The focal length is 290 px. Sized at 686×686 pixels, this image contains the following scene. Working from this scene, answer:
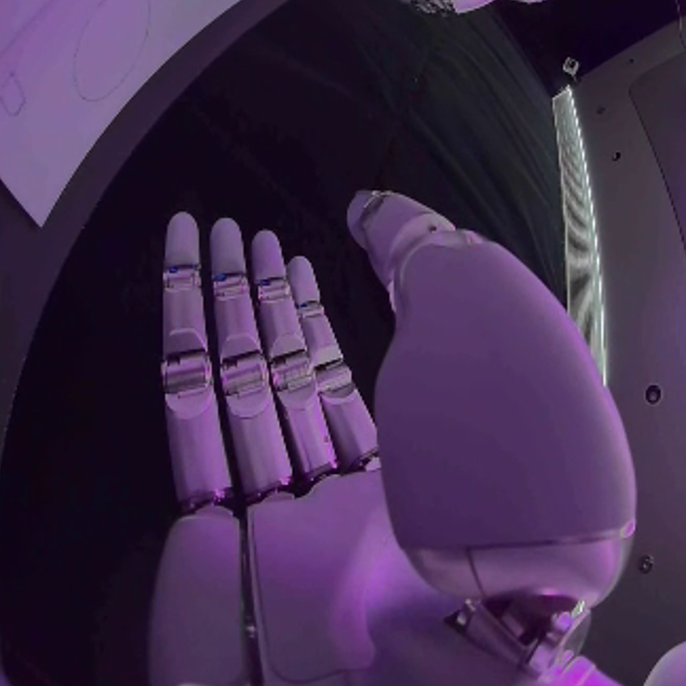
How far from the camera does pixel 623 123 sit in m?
1.19

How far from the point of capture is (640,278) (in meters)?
1.05

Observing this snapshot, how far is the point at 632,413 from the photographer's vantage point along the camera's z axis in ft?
3.22

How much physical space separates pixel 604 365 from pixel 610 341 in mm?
126

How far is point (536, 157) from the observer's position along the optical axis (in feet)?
4.60

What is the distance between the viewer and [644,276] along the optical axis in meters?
1.02

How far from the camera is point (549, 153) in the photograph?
1.62 meters

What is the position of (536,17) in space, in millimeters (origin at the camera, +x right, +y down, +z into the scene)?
(1622, -2296, 1413)

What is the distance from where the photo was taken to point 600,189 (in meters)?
1.38

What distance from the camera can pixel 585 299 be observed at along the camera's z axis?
1.39 meters

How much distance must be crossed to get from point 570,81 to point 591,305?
206.6 cm

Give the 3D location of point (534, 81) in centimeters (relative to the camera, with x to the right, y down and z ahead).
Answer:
(163.9, -184.8, 167.1)

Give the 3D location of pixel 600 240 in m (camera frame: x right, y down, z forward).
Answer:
(1.728, -0.524, 1.345)

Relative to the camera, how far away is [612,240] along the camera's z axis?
125.7 cm
